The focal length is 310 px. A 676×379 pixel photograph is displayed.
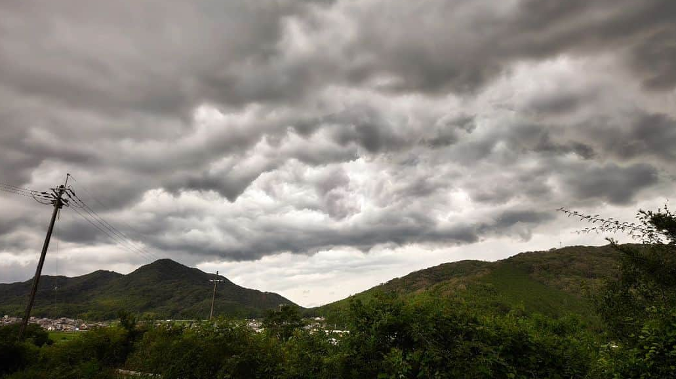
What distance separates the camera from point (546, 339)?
5659 mm

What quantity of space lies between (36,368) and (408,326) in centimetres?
1725

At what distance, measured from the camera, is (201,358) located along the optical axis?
7.33 meters

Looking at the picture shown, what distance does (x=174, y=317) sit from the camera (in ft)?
40.0

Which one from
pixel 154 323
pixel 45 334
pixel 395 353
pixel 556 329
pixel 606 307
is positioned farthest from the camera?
pixel 45 334

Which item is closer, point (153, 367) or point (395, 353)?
point (395, 353)

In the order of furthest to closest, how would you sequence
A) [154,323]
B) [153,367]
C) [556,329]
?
[556,329], [154,323], [153,367]

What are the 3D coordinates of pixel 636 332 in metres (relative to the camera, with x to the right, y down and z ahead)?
(7.26, 3.50, 7.62)

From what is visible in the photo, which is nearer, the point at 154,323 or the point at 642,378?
the point at 642,378

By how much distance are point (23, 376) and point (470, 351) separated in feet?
59.9

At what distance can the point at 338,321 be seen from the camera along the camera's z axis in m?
6.48

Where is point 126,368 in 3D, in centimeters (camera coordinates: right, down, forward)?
(-851, 726, 1259)

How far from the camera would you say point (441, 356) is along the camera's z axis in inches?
207

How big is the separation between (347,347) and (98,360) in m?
12.9

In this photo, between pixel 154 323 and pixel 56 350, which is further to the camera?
pixel 56 350

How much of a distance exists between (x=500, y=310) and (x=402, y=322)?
4.12 m

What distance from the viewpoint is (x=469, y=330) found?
569 cm

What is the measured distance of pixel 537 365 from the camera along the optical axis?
536 cm

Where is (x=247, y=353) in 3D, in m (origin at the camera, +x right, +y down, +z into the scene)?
(-2.02, 3.71, 7.02)

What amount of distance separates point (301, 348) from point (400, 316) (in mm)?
2165

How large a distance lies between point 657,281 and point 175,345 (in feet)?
51.6

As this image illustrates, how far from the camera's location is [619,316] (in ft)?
44.4

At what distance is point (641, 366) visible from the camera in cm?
538
